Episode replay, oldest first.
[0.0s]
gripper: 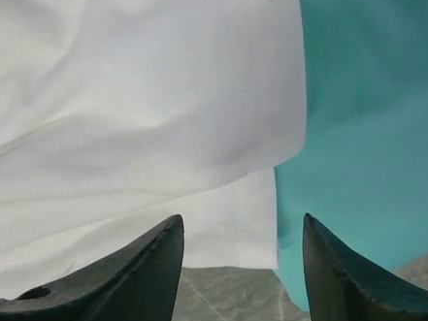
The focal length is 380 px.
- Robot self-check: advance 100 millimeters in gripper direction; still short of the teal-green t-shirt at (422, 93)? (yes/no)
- No.
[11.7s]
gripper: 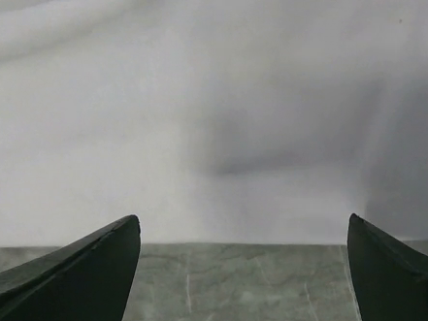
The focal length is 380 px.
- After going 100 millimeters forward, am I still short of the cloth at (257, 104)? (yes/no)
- No.
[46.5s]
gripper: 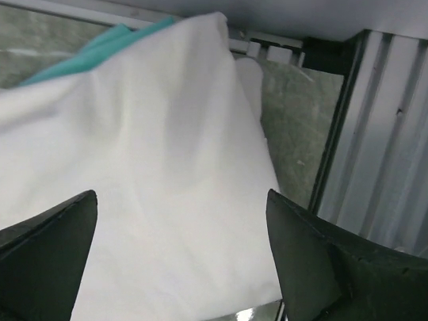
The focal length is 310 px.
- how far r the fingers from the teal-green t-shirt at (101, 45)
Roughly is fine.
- ~182 millimeters.
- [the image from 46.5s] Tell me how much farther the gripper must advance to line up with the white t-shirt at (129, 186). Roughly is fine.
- ~59 millimeters.
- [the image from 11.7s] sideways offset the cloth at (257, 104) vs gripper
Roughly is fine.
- 6 millimeters to the right.
